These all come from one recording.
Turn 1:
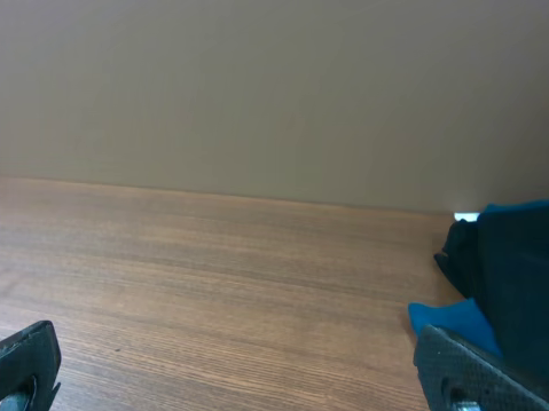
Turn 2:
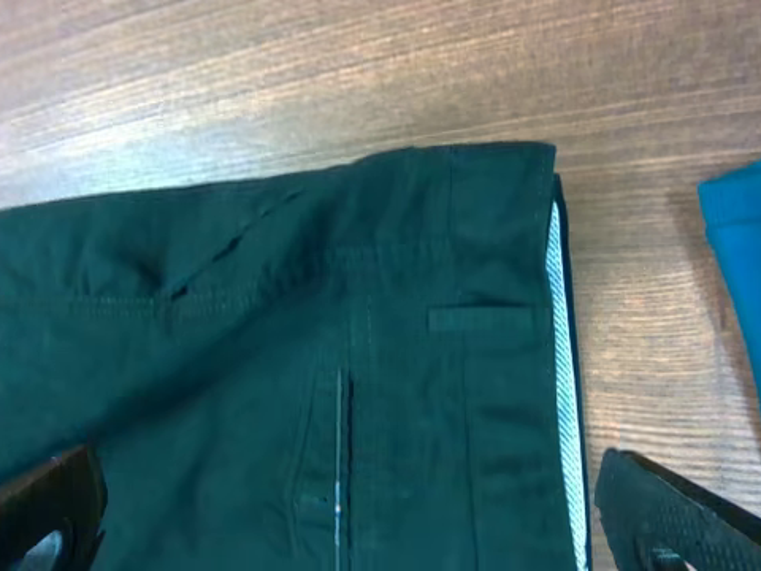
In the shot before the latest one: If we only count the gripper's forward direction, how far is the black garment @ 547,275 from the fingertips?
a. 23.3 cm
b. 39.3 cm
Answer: a
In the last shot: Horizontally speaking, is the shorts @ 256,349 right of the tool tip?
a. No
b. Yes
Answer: a
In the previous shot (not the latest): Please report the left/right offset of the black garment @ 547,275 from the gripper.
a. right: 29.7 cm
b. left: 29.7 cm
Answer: a
